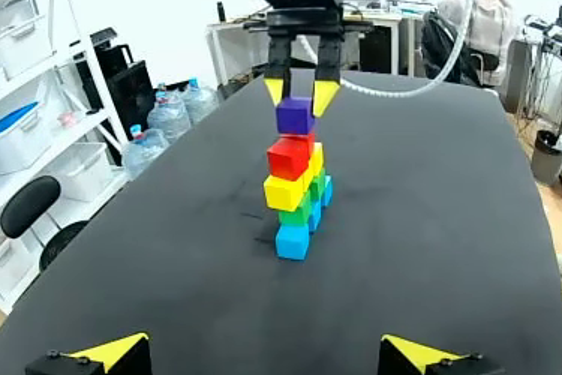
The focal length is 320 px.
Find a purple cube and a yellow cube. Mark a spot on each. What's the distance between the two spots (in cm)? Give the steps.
Purple cube: at (294, 113), depth: about 28.6 cm
Yellow cube: at (283, 194), depth: about 31.4 cm
Difference in the image plane: about 7.6 cm
Depth difference = 31.4 - 28.6 = 2.8 cm
Straight-line distance = sqrt(difference in the image plane^2 + depth difference^2) = sqrt(7.6^2 + 2.8^2) = 8.1 cm
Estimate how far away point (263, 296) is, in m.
0.328
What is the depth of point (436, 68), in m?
1.071
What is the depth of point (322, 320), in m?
0.295
